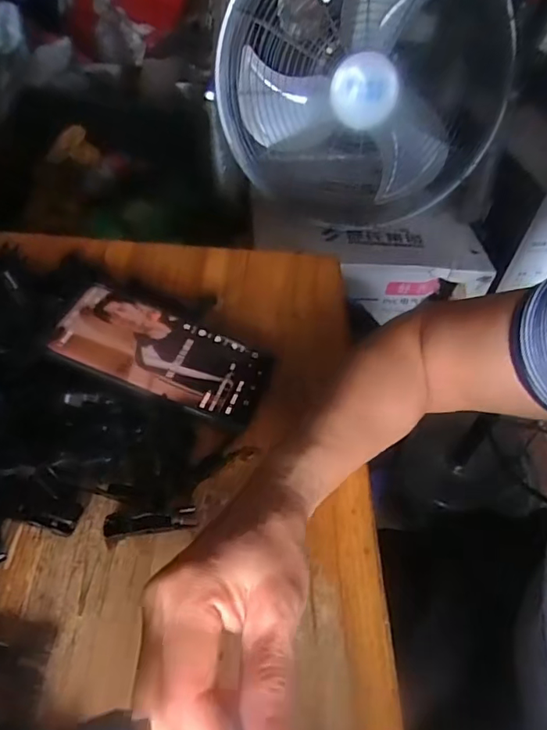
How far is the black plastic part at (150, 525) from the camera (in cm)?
33.0
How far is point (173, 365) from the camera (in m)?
0.40
